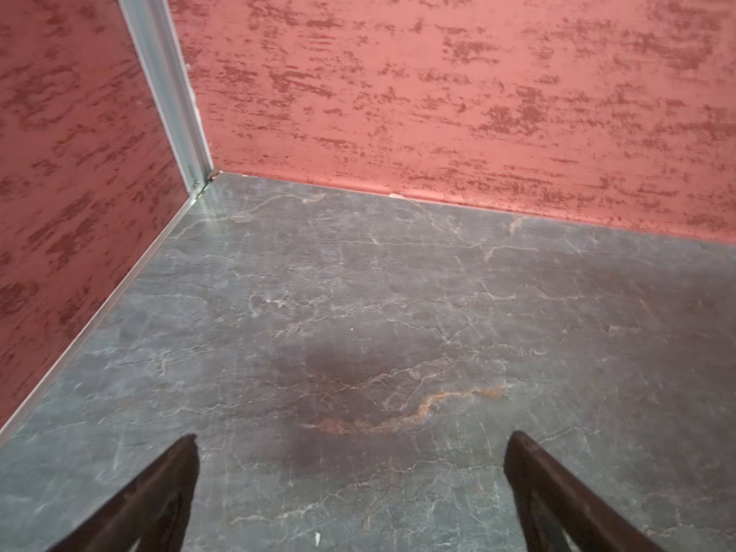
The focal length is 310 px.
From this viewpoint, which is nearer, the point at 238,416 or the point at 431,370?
the point at 238,416

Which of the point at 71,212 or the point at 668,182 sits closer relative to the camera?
the point at 71,212

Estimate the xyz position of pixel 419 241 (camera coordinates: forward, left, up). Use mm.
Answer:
(392, -63, 41)

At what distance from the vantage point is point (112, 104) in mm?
322

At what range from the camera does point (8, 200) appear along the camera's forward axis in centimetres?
24.0

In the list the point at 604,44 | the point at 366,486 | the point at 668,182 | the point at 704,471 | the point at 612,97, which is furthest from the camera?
the point at 668,182

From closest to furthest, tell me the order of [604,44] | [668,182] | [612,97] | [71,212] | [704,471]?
[704,471], [71,212], [604,44], [612,97], [668,182]

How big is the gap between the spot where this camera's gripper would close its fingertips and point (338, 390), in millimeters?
172

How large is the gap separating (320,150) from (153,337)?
1.006 ft

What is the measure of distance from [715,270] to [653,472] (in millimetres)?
300

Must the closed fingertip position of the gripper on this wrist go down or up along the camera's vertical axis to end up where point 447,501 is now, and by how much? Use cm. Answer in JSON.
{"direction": "down", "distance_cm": 9.7}

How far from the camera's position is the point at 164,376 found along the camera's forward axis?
0.25 m

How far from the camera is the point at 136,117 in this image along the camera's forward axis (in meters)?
0.36

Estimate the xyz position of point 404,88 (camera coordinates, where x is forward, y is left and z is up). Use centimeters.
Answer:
(37.5, -4.3, 21.2)

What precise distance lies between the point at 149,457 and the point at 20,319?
0.18 meters

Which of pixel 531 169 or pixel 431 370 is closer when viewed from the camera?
pixel 431 370

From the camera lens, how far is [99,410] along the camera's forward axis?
0.23m

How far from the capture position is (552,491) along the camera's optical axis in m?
0.08

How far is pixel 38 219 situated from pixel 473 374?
1.354ft

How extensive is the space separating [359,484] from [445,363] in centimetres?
12.0

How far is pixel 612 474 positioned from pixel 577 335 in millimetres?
119

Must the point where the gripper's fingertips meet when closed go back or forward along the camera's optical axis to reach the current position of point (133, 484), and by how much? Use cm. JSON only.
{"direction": "back", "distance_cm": 2.4}

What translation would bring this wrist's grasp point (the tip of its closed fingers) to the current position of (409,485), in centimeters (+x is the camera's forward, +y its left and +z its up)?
(12.8, -3.4, -8.9)

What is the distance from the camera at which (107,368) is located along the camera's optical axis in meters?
0.25

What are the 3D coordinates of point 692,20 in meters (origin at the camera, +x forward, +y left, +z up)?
(0.308, -0.306, 0.226)

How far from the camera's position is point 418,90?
375 mm

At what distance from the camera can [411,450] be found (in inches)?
9.39
